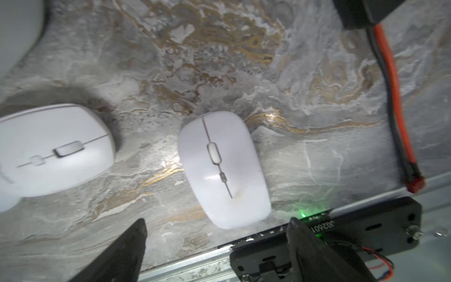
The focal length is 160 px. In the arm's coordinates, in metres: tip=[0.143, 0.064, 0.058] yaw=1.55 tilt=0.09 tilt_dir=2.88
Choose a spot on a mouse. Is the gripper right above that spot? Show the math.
Mouse: at (218, 156)
Going straight down, the gripper lands at: (218, 195)
Error right in the picture ~ -0.001 m
Error up in the picture ~ 0.030 m
Picture right, in the arm's axes = (cos(yaw), sin(yaw)) = (cos(1.55), sin(1.55)) = (0.021, 1.000)
Picture up, in the arm's axes = (-sin(yaw), cos(yaw)) = (-1.000, 0.021)
Move = error right * picture right + error up * picture up = -0.001 * (0.021, 1.000) + 0.030 * (-1.000, 0.021) = (-0.030, 0.000) m
Target = tip + move = (0.143, 0.064) + (-0.030, 0.000) = (0.113, 0.064) m
Length of the move = sqrt((-0.030)**2 + 0.000**2) = 0.030 m
Lined up (within 0.02 m)? 0.030 >= 0.02, so no
